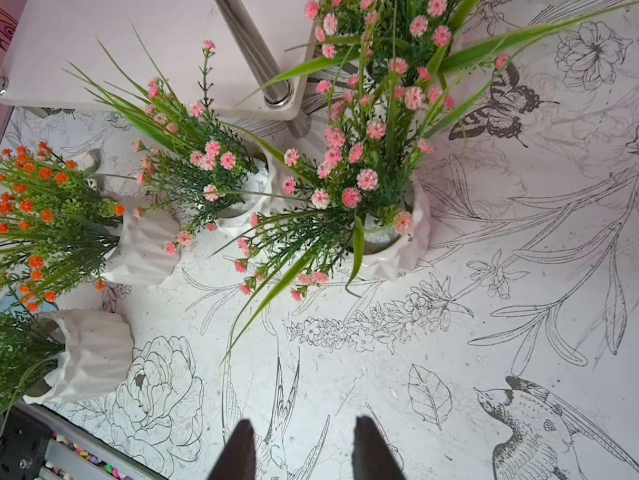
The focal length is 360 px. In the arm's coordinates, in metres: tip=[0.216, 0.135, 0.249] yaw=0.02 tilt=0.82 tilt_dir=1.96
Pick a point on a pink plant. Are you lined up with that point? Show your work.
Pink plant: pixel (369, 176)
Going straight down, the gripper lands at: (402, 379)
Error right in the picture ≈ 0.007 m (measured parallel to the ground, though from here the point appears left of the landing spot)
Error up in the picture ≈ 0.108 m
Picture right, in the arm's axes = (cos(yaw), sin(yaw)) = (cos(0.02), sin(0.02)) = (1.000, 0.020)
Picture up, in the arm's axes = (-sin(yaw), cos(yaw)) = (-0.020, 1.000)
Move = error right × picture right + error up × picture up = 0.007 × (1.000, 0.020) + 0.108 × (-0.020, 1.000) = (0.005, 0.108) m
Goal = tip + move = (0.216, 0.135) + (0.005, 0.108) = (0.221, 0.243) m
Length of the move = √(0.005² + 0.108²) = 0.108 m
Lined up (within 0.02 m)? 0.108 ≥ 0.02, so no
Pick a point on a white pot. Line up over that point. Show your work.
White pot: pixel (95, 361)
Going straight down, the gripper lands at: (402, 379)
Error right in the picture ≈ -0.306 m
Error up in the picture ≈ 0.010 m
Picture right, in the arm's axes = (cos(yaw), sin(yaw)) = (cos(0.02), sin(0.02)) = (1.000, 0.020)
Picture up, in the arm's axes = (-sin(yaw), cos(yaw)) = (-0.020, 1.000)
Move = error right × picture right + error up × picture up = -0.306 × (1.000, 0.020) + 0.010 × (-0.020, 1.000) = (-0.306, 0.004) m
Goal = tip + move = (0.216, 0.135) + (-0.306, 0.004) = (-0.090, 0.139) m
Length of the move = √((-0.306)² + 0.004²) = 0.306 m
Lined up already (within 0.02 m)? 0.306 ≥ 0.02, so no
